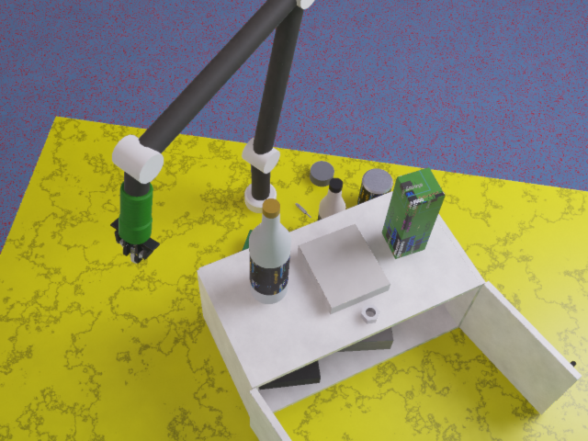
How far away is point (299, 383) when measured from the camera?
1.63m

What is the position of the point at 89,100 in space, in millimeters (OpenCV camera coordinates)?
(-836, -490, 3112)

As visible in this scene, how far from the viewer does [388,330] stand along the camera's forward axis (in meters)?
1.66

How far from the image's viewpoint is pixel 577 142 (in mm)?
3104

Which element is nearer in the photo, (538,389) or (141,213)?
(141,213)

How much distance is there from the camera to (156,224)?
1.85 meters

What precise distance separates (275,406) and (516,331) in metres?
0.52

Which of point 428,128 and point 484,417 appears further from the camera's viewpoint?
point 428,128

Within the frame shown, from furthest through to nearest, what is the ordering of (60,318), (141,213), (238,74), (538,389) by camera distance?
(238,74), (60,318), (538,389), (141,213)

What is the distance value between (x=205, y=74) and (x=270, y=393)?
698 mm

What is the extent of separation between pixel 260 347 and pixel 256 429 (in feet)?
0.66

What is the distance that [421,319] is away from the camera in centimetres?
173.0

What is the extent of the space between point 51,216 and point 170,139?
2.197ft

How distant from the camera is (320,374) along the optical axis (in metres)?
1.62

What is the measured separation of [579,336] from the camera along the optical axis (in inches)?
68.39

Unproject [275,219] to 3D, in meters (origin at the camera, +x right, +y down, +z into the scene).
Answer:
(-0.032, -0.002, 1.282)

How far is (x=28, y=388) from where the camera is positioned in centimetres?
161.9
